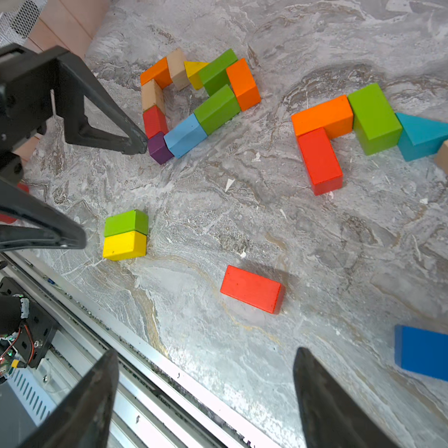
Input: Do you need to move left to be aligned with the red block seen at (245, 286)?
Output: Nope.
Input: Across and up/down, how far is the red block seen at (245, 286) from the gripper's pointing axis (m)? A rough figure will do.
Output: It's 0.04 metres to the right and 0.09 metres down.
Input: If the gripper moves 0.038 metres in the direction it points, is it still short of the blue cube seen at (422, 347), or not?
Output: Yep.
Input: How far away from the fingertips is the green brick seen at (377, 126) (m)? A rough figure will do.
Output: That's about 0.27 metres.
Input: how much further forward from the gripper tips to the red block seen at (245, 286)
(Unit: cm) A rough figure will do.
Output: 14 centimetres or so.
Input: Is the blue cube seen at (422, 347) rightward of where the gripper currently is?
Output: Yep.
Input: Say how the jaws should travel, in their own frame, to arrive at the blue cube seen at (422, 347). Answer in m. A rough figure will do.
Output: In the end effector's own frame, reaching the blue cube seen at (422, 347) takes a move of 0.16 metres to the right, 0.08 metres down and 0.07 metres forward.
